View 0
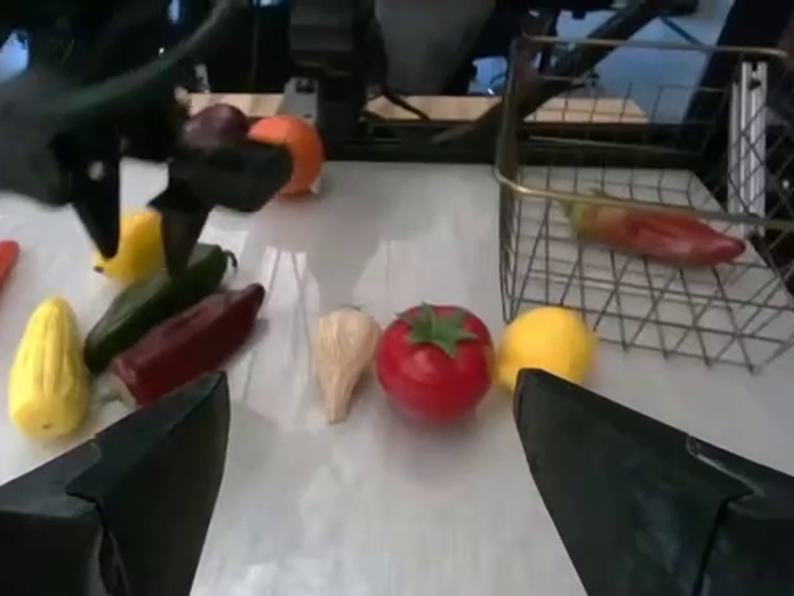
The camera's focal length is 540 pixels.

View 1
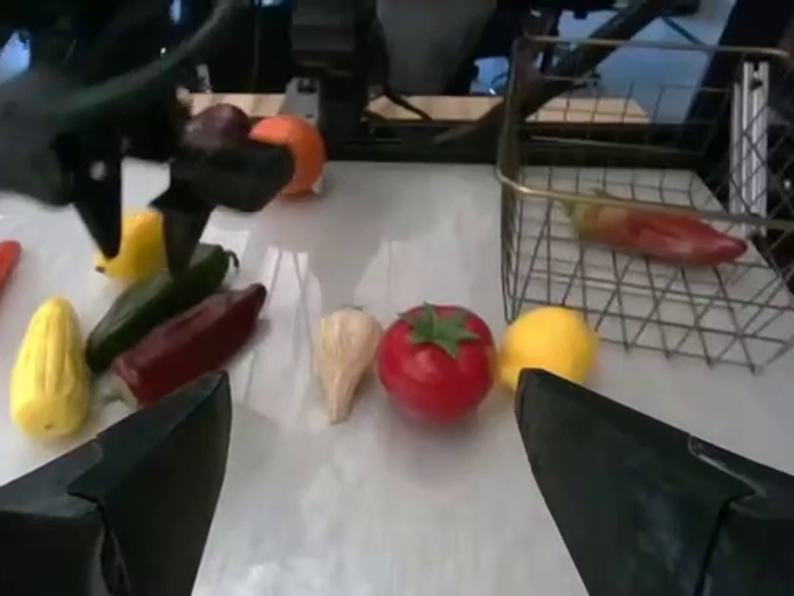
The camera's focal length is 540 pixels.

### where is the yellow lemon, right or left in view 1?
Right.

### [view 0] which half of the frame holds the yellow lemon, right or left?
Right.

